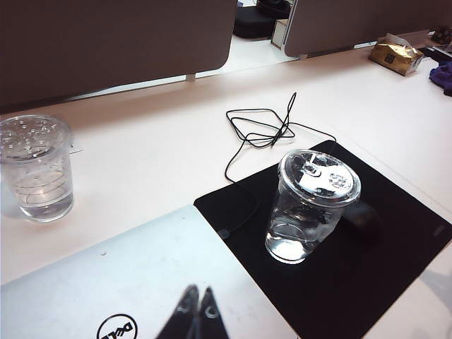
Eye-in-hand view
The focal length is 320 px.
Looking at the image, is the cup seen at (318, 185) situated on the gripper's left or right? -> right
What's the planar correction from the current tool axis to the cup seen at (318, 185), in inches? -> 4.0 to the right, 4.2 down
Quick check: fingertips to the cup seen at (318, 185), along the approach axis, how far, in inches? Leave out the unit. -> 9.4
